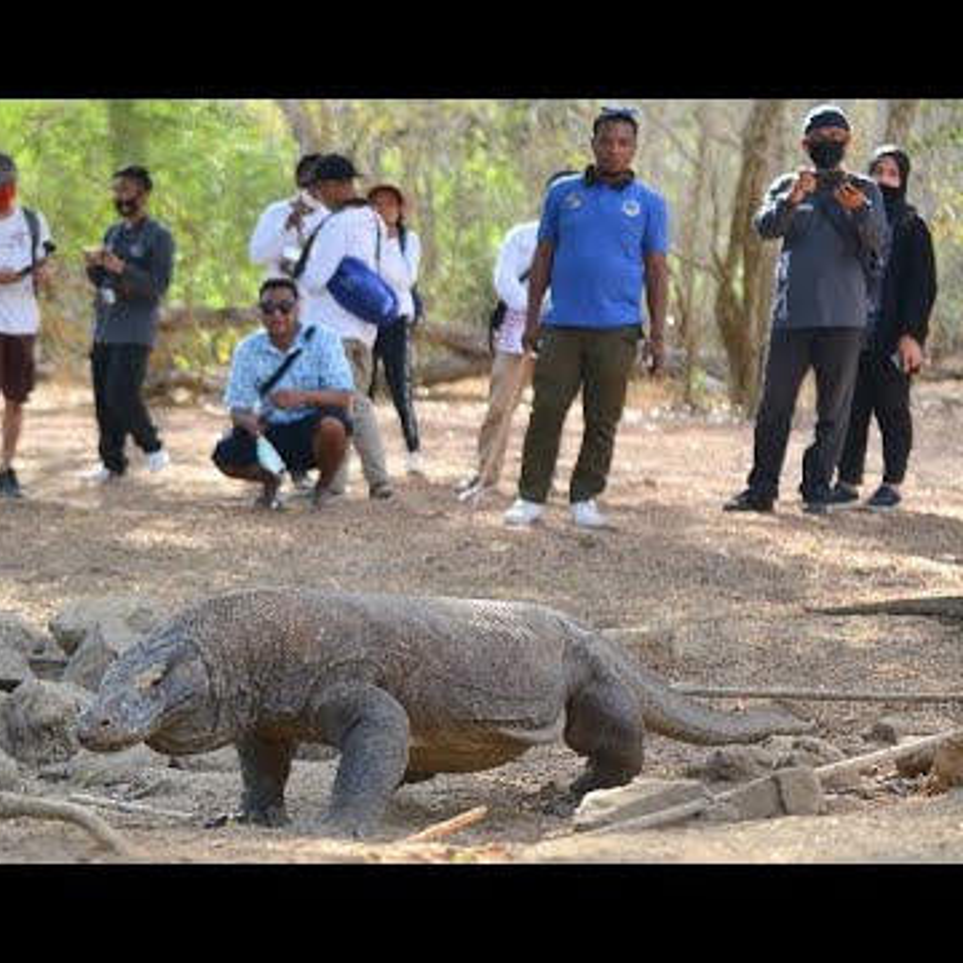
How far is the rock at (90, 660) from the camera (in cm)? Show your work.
Edges: (113, 622), (72, 683)
Real size ≈ 24.6 cm
Size in the image = sqrt((113 - 72)^2 + (683 - 622)^2) = 73 px
Focal length ≈ 2350 px
Depth = focal length * real size / size in the image = 2350 * 24.6 / 73 = 791.9 cm
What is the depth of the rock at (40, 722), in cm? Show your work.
Edges: (3, 704), (87, 704)
Real size ≈ 25.2 cm
Size in the image = 87 - 3 = 84 px
Depth = focal length * real size / size in the image = 2350 * 25.2 / 84 = 705.0 cm
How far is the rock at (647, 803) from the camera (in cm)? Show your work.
Edges: (572, 822), (706, 786)
Real size ≈ 31.9 cm
Size in the image = sqrt((706 - 572)^2 + (822 - 786)^2) = 139 px
Depth = focal length * real size / size in the image = 2350 * 31.9 / 139 = 539.3 cm
